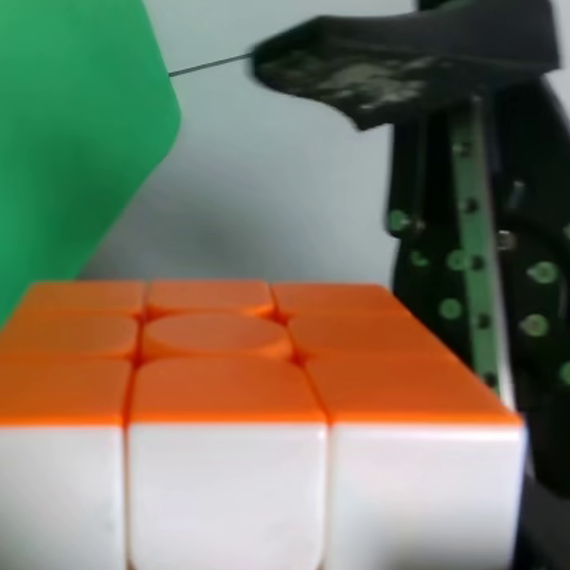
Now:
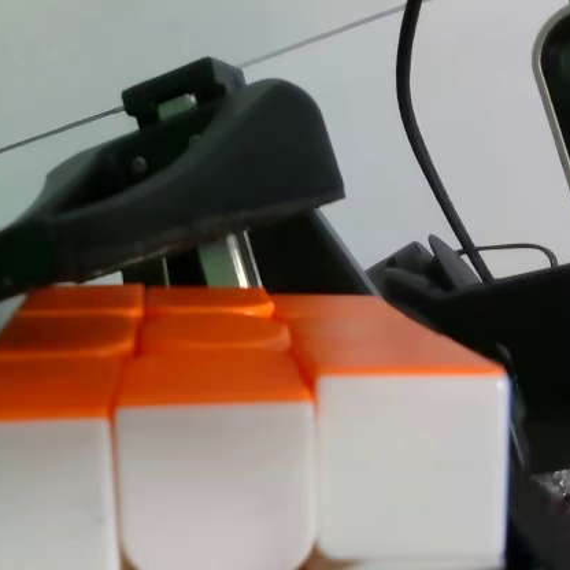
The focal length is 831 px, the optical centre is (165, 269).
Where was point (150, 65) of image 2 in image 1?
out of view
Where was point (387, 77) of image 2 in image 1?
out of view
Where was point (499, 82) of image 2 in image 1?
out of view
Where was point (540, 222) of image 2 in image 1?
out of view
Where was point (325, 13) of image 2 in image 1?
out of view
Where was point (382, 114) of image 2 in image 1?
out of view
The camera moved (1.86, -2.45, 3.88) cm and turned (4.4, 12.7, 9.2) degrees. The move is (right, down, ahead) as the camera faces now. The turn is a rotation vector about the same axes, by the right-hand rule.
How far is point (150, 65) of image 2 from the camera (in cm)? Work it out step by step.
Match in image 1: out of view, so can't triangulate
Depth by eye ≈ 60.4 cm
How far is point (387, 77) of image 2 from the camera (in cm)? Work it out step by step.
Match in image 1: out of view, so can't triangulate
Depth by eye ≈ 58.9 cm
